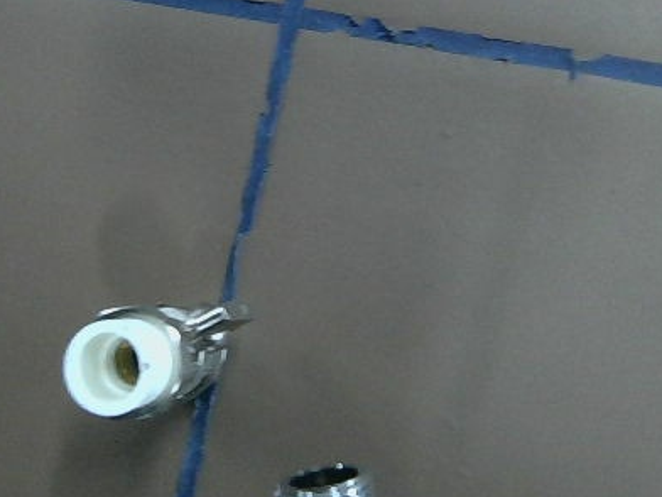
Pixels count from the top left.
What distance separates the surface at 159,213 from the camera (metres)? 0.366
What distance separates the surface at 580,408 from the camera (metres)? 0.338
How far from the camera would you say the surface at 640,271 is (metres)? 0.337
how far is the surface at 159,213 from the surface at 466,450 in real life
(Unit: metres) 0.174
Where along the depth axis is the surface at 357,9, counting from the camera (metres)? 0.356
